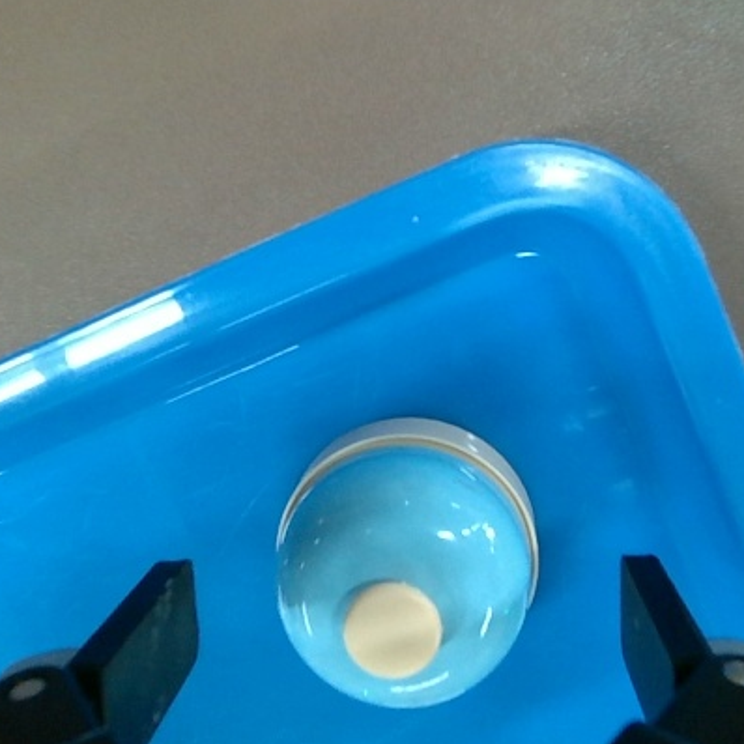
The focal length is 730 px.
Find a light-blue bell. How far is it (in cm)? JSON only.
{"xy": [408, 558], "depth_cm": 14.7}
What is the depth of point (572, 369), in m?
0.178
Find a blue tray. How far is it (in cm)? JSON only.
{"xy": [415, 230], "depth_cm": 14.4}
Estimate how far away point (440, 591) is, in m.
0.147
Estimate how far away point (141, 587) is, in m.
0.134
